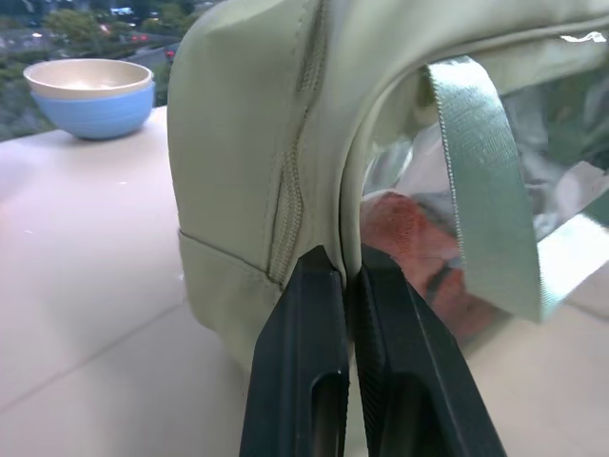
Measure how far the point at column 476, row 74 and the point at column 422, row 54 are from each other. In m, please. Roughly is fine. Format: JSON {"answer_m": 0.02}
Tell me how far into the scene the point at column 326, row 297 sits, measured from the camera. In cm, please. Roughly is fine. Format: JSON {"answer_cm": 7}
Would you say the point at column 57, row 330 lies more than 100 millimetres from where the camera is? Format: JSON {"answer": true}
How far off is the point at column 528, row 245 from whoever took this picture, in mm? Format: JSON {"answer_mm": 107}
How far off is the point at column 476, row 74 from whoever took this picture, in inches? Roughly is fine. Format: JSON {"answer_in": 4}
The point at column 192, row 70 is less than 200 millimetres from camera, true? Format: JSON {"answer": true}
